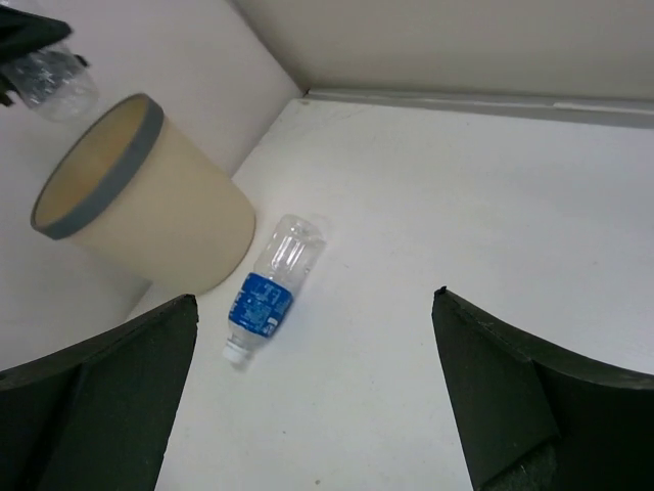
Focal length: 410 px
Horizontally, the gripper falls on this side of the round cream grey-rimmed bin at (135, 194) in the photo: right
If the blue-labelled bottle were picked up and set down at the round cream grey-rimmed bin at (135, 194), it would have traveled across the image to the left.
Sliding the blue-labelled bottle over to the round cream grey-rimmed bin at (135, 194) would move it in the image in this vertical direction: up.
